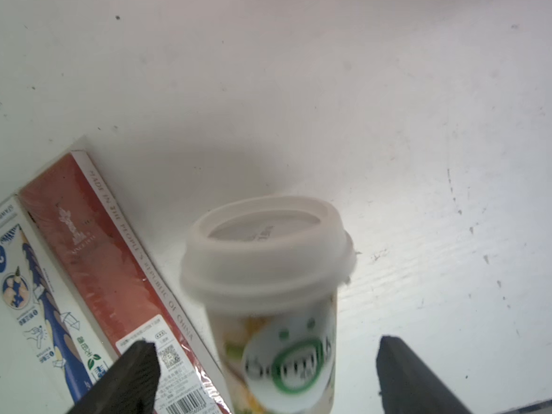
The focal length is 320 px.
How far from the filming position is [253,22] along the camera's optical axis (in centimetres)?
18.2

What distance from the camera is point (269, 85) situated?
0.617 feet

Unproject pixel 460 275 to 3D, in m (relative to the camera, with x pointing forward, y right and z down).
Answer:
(0.198, 0.111, 0.037)

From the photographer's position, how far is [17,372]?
23.8 cm

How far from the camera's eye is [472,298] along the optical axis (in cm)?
20.0

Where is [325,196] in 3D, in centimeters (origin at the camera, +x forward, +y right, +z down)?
(19.7, 3.0, -0.7)

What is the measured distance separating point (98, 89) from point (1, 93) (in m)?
0.07

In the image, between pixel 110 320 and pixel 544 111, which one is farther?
pixel 110 320

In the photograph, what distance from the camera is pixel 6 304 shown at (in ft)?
0.69

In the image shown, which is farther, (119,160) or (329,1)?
(119,160)

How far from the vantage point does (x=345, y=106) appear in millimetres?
186

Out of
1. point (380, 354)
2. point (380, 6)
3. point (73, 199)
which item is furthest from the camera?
point (73, 199)

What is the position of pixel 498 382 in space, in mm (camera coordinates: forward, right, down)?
(208, 135, 99)

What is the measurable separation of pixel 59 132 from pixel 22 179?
0.139 ft

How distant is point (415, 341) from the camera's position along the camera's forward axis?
20.8 centimetres

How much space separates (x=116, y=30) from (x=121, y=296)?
158 millimetres

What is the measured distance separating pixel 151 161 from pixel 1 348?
174 millimetres

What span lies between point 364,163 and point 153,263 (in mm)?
150

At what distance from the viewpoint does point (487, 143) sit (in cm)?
18.3

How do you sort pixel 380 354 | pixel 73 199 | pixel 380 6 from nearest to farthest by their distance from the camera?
pixel 380 354, pixel 380 6, pixel 73 199

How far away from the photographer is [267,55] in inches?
7.29

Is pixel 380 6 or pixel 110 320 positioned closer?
pixel 380 6

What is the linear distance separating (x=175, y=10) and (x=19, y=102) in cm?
12.3
